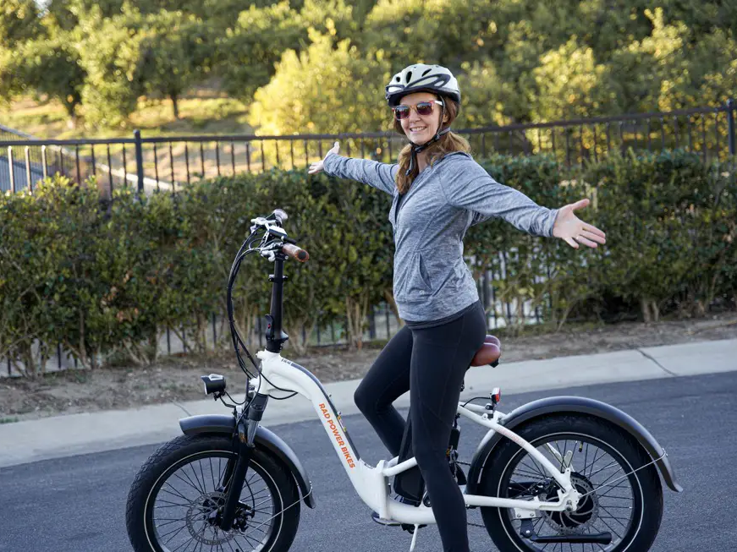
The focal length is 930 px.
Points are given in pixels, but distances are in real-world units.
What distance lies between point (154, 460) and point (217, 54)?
4775cm

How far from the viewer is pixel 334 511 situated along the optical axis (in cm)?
484

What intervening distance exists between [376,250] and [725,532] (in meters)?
4.83

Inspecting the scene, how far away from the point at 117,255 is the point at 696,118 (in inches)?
267

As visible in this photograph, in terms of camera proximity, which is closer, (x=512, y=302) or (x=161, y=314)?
(x=161, y=314)

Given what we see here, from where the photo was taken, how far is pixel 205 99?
53.5 metres

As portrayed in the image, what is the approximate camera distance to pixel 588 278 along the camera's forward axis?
922 cm

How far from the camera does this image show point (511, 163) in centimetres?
892

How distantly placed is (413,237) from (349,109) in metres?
29.3

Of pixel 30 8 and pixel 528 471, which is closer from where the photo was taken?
pixel 528 471

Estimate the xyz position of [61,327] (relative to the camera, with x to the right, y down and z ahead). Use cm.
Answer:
(-260, 44, 779)

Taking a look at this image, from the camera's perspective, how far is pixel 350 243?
8.53 m

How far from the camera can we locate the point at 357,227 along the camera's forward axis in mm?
8523

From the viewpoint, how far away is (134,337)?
816 centimetres

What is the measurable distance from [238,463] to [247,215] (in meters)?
4.78

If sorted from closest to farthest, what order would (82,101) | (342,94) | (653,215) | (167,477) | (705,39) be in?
(167,477)
(653,215)
(342,94)
(705,39)
(82,101)

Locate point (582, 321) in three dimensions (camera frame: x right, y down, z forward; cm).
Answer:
(225, 48, 976)

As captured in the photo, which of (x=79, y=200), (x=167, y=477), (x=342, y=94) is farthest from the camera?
(x=342, y=94)

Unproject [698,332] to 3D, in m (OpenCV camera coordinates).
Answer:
(3.20, 0.55, 9.01)

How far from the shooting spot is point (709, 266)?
31.3 feet

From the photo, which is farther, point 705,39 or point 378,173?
point 705,39

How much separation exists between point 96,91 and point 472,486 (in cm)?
4460

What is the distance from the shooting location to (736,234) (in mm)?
9450
